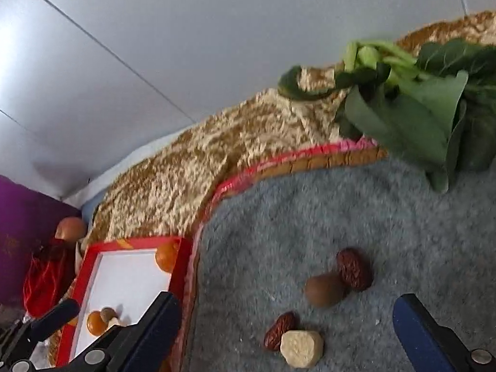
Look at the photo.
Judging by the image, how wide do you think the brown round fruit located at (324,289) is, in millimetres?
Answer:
About 27 mm.
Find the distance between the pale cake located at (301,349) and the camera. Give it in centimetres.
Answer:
About 17.7 cm from the camera.
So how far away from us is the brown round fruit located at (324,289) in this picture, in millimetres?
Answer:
About 181 mm.
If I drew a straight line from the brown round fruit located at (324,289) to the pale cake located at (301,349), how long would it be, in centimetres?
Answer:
Somewhere around 4.3 cm.
